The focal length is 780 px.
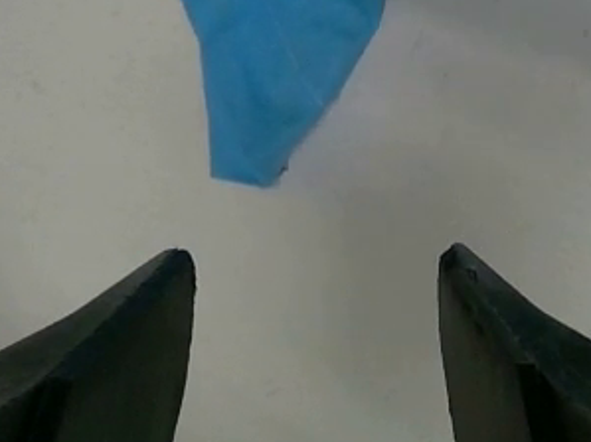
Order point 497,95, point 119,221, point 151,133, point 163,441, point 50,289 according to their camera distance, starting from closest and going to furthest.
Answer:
point 163,441 < point 497,95 < point 151,133 < point 119,221 < point 50,289

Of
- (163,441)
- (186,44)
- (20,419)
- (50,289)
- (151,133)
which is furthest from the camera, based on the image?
(50,289)

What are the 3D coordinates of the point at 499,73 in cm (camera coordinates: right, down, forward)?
(5.3, -3.9, 20.0)

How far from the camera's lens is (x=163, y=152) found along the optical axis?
0.27 metres

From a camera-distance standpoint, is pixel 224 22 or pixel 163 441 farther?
pixel 224 22

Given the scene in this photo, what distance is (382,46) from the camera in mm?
215

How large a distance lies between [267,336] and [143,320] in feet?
0.56

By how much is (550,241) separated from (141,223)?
151mm

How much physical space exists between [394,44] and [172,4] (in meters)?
0.08

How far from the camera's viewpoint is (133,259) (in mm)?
302

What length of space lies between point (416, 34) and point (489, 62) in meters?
0.02

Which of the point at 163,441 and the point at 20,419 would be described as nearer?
the point at 20,419

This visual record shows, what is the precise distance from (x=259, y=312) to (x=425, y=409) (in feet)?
0.21

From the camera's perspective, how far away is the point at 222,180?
0.26 meters

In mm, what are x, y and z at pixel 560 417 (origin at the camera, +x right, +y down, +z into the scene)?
(24, 18, 71)

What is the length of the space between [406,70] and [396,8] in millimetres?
17

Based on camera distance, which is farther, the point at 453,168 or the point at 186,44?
the point at 186,44

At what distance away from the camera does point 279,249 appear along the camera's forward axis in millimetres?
262

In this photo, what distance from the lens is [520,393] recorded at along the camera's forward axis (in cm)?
7.9

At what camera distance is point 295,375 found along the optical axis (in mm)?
281

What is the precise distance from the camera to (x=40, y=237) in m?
0.33

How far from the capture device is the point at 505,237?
0.715ft

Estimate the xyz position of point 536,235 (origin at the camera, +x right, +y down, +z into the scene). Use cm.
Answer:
(6.6, 0.4, 21.2)
